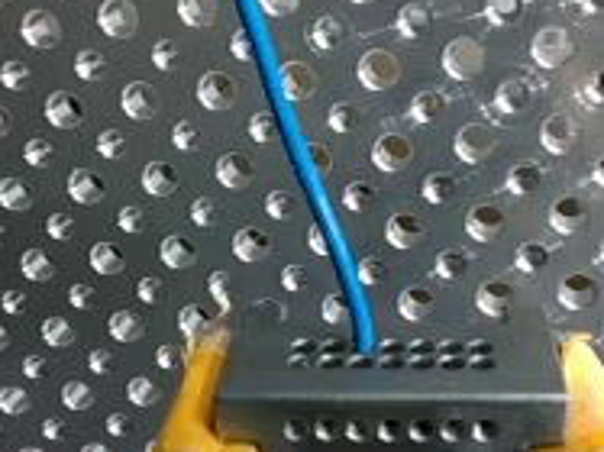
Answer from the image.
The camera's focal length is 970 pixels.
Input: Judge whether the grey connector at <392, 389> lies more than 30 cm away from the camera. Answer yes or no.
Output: No.
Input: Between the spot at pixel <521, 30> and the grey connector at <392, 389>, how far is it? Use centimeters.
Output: 12.8
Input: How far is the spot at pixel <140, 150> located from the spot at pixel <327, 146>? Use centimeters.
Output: 4.8
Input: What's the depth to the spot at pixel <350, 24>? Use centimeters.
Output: 22.3
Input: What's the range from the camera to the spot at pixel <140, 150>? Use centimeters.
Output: 24.7
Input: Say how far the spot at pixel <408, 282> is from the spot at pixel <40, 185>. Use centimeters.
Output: 9.8
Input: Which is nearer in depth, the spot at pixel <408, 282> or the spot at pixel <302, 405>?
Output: spot at pixel <302, 405>
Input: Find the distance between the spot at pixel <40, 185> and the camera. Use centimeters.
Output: 25.7
